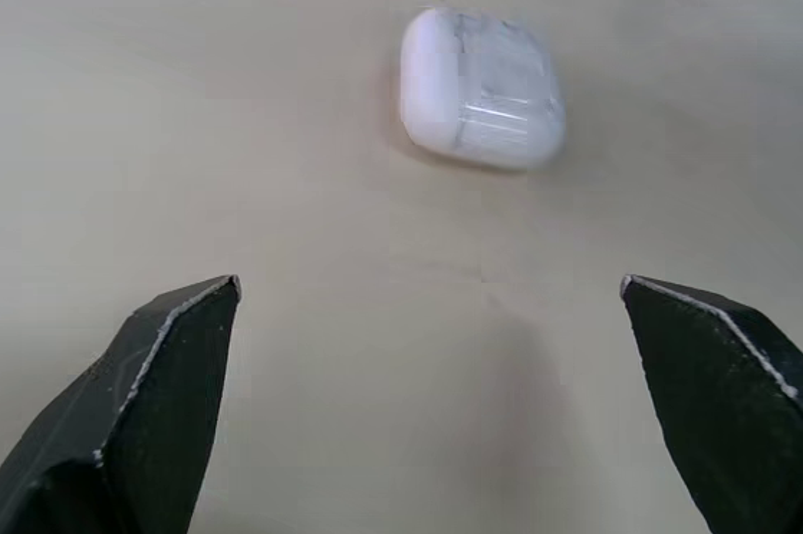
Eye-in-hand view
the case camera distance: 0.143 m
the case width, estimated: 0.044 m
